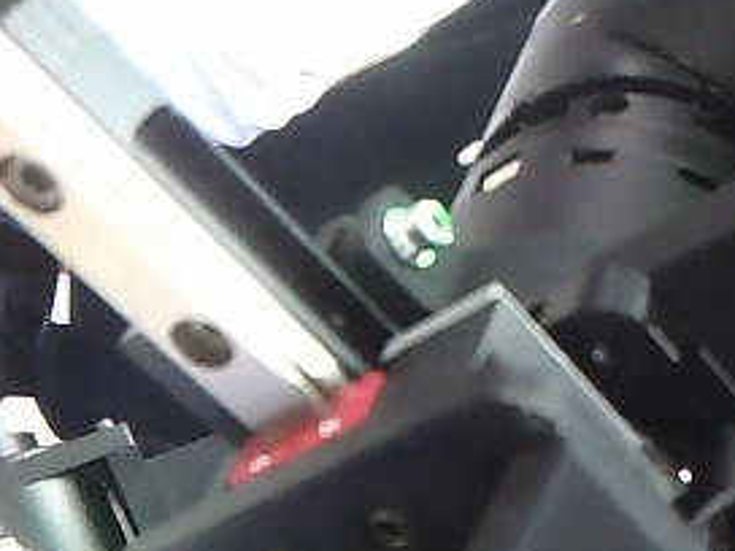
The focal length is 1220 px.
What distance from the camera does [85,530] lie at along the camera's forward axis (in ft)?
1.252

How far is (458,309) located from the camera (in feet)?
0.391

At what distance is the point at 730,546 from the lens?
0.121 m

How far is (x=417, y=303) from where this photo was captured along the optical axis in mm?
132

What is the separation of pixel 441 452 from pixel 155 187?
1.42 inches

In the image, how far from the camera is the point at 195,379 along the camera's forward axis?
0.439 feet

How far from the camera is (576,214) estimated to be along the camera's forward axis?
0.497 feet

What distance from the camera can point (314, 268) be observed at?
0.125 m

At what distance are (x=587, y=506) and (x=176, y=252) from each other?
46 millimetres

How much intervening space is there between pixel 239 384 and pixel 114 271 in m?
0.017

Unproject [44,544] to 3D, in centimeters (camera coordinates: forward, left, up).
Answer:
(37.4, 9.5, -8.0)

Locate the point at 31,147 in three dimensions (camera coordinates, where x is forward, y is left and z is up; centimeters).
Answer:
(11.5, 2.9, 1.1)

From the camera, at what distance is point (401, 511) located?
114mm

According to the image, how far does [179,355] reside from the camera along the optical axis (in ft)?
0.426

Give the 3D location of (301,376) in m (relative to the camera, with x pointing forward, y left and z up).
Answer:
(0.126, 0.007, -0.010)
